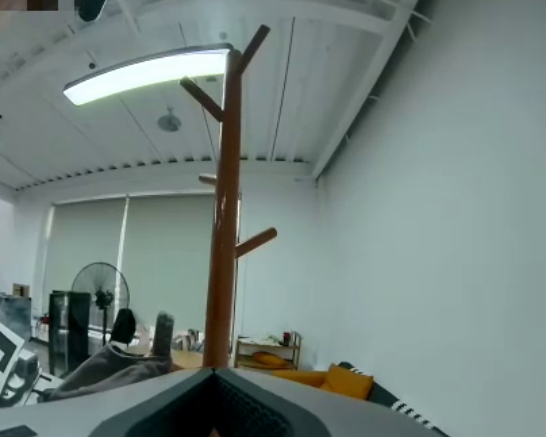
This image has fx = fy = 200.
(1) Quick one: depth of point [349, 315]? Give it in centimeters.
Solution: Around 171 cm.
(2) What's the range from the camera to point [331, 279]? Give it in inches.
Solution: Approximately 87 in.
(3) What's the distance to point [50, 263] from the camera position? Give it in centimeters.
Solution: Estimated at 209 cm.
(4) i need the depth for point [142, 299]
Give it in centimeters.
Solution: It's about 219 cm away.
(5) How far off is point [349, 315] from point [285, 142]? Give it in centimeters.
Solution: They're about 195 cm apart.
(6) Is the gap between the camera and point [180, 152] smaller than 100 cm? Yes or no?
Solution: no
